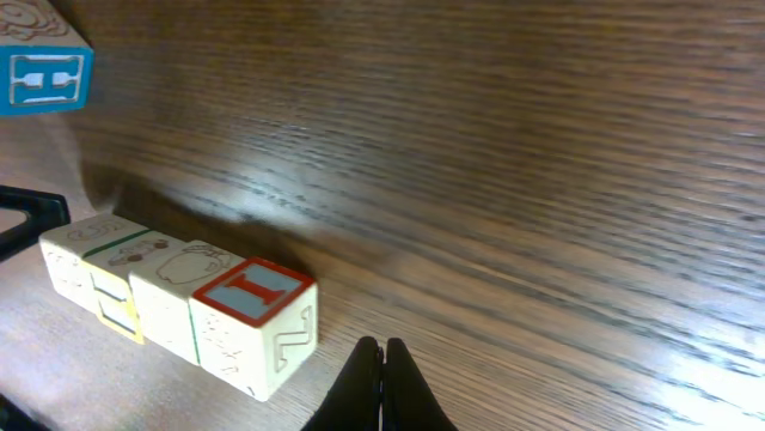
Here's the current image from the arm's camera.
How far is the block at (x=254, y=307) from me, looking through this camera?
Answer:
12.1 cm
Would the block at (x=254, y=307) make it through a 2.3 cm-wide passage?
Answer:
no
